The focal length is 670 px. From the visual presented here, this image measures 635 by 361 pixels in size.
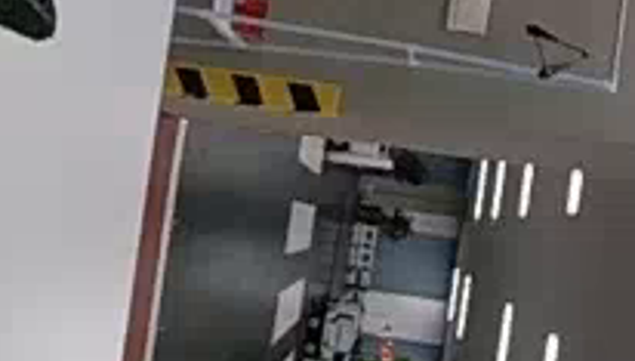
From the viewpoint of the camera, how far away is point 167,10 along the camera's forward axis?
1.924 feet

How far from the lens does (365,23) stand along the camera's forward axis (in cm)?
212.1

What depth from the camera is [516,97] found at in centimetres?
204.5

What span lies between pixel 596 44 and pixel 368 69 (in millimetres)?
693

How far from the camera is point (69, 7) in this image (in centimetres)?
43.3

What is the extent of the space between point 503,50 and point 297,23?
0.649 meters

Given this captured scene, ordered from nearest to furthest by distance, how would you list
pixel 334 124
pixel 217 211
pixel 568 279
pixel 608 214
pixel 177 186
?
pixel 334 124, pixel 177 186, pixel 217 211, pixel 608 214, pixel 568 279

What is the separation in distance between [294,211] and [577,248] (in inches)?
107.56

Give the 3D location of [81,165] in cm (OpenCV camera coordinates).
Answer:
(-16.8, -1.1, 47.6)

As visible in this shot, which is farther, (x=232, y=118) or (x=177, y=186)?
(x=177, y=186)

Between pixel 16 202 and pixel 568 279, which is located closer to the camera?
pixel 16 202

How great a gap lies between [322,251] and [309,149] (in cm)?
265.9

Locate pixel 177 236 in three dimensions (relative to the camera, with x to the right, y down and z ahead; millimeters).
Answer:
(-713, 285, 3396)

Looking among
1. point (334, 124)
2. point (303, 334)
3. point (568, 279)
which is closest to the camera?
point (334, 124)

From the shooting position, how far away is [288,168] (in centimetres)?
625.7

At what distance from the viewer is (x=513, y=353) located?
7.767 meters

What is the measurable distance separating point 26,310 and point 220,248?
3840mm

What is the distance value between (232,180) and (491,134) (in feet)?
7.967

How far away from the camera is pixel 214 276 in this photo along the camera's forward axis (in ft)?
13.600

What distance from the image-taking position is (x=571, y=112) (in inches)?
79.59

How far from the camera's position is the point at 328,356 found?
926.8cm

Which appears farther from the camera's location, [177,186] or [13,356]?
[177,186]

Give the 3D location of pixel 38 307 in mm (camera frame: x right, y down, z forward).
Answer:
(-185, 84, 439)
